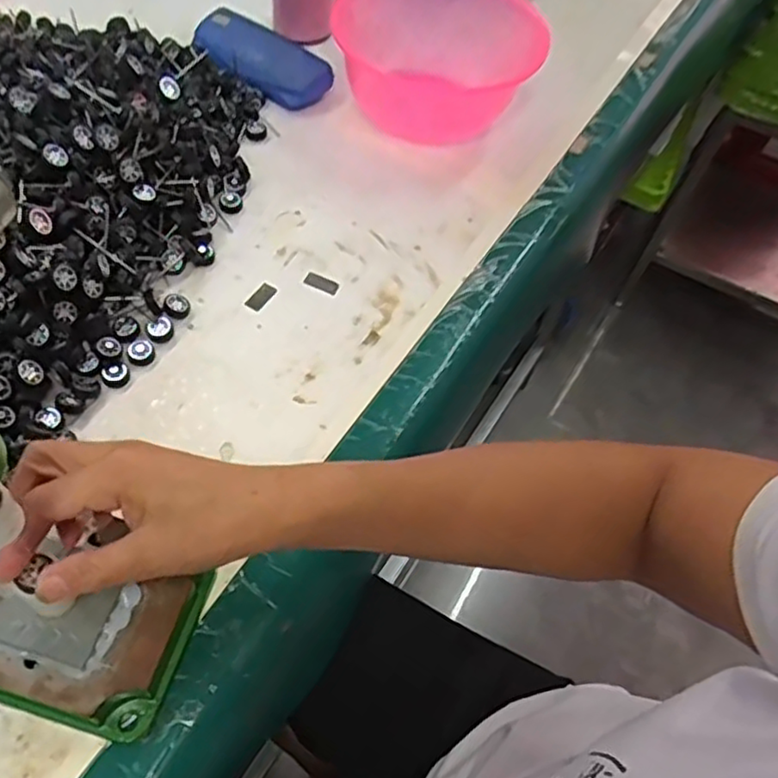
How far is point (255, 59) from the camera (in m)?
0.655
